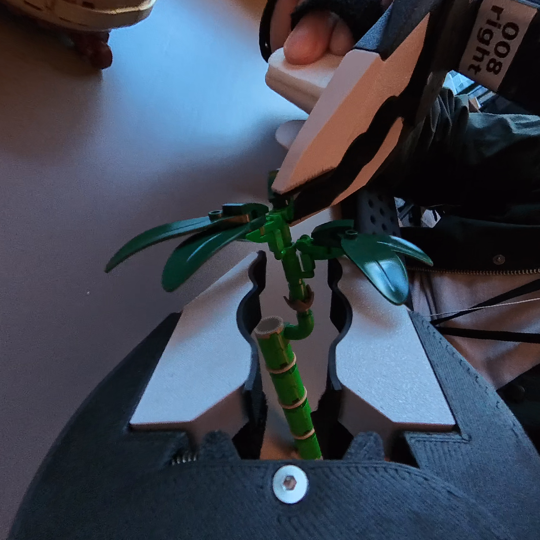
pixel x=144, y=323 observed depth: 15.9 cm
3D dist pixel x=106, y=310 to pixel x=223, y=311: 8.4 cm
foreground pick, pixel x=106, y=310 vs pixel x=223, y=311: pixel x=223, y=311
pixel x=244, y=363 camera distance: 7.8 cm
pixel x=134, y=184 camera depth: 18.0 cm
